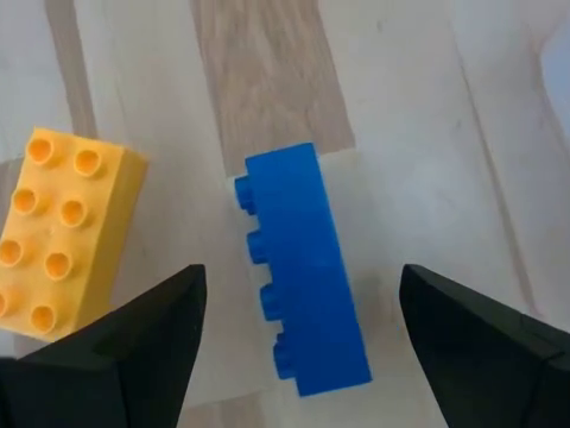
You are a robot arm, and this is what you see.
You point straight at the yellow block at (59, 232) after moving 75 mm to the left and 10 mm up.
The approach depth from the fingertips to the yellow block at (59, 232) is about 12 mm.
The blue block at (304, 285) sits 8 mm from the gripper's fingertips.
